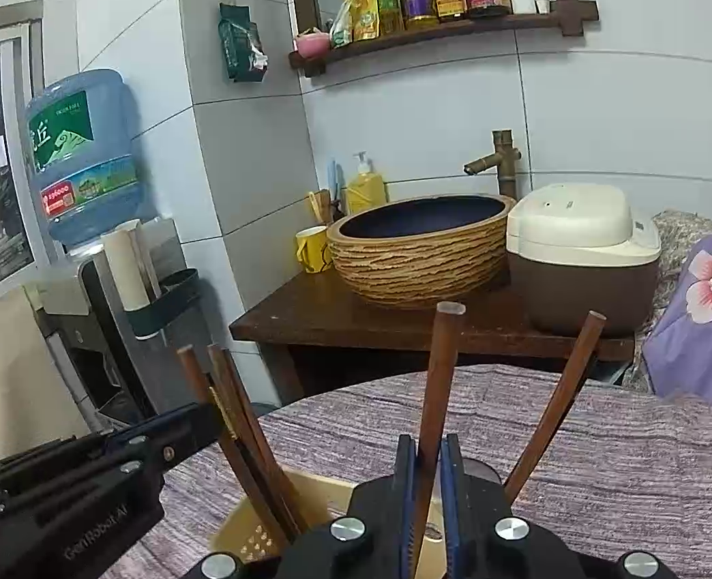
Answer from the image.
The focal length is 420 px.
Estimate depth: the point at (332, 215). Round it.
~114cm.
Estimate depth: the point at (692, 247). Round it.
~52cm.
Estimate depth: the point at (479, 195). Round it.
~90cm.
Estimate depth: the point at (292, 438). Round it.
~49cm.
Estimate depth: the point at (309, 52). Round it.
~95cm.
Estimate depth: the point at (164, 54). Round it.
~77cm.
